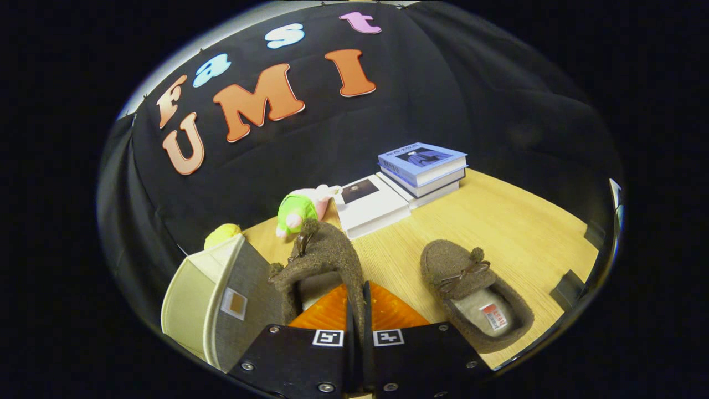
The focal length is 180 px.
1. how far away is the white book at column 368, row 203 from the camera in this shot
about 0.462 m
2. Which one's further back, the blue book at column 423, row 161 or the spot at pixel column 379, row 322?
the blue book at column 423, row 161
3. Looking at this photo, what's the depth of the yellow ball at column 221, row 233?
about 0.470 m
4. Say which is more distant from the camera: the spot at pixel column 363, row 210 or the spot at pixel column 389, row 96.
the spot at pixel column 389, row 96
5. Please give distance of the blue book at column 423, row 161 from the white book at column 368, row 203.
about 0.184 m
